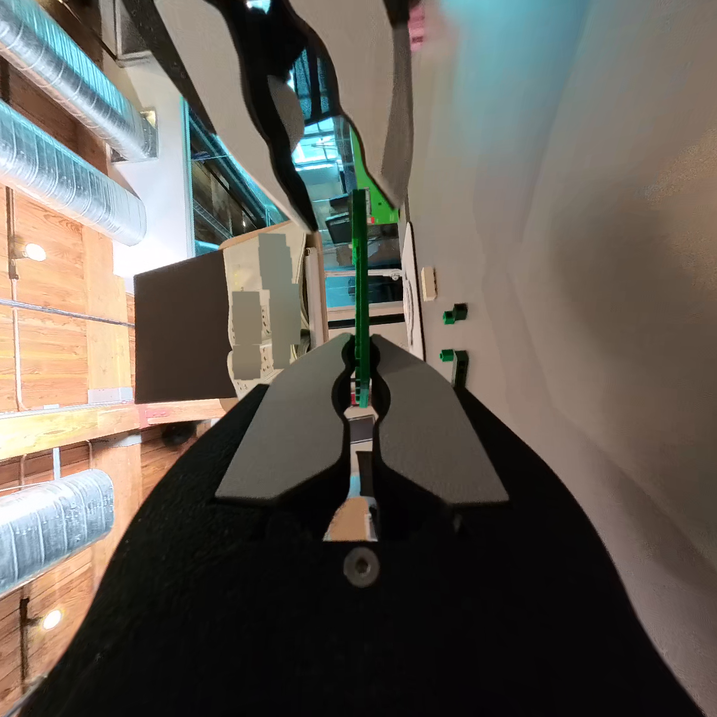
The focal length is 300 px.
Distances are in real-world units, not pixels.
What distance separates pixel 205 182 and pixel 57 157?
2.712 meters

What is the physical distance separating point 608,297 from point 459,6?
0.215 m

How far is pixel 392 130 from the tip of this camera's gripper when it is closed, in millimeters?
82

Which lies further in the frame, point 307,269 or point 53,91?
point 53,91

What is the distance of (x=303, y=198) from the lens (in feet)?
0.490

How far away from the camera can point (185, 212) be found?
2.858m

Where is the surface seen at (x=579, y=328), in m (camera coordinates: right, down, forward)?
(0.071, -0.010, 0.097)

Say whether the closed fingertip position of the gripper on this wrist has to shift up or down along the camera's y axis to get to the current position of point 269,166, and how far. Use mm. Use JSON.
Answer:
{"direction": "up", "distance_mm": 77}

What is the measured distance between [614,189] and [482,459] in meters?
0.078

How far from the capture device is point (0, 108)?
1773 millimetres

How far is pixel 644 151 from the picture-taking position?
2.73 inches

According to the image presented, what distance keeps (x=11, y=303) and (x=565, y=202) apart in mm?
2923

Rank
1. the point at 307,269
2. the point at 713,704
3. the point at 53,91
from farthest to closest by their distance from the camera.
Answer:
the point at 53,91 → the point at 307,269 → the point at 713,704

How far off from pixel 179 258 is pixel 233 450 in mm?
3397

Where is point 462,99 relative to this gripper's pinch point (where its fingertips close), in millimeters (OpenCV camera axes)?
(65, -153, 44)

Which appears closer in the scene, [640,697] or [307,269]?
[640,697]

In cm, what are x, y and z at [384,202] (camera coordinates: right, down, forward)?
(4.8, -28.8, 55.6)

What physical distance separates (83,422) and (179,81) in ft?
9.335

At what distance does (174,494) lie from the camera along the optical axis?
6.4 centimetres

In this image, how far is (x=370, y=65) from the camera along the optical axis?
0.097 metres

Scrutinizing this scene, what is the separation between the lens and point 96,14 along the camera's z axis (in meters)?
2.942

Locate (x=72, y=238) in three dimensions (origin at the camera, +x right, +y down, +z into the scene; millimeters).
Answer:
(-2660, -1119, 2795)

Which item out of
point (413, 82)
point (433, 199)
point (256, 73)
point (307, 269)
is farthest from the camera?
point (307, 269)

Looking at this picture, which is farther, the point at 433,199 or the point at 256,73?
the point at 433,199

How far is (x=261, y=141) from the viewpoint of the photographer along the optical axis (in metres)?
0.128

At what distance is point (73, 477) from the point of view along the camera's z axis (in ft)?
6.261

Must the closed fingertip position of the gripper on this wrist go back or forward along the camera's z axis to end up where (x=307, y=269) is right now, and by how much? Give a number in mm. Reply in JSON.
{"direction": "forward", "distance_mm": 344}
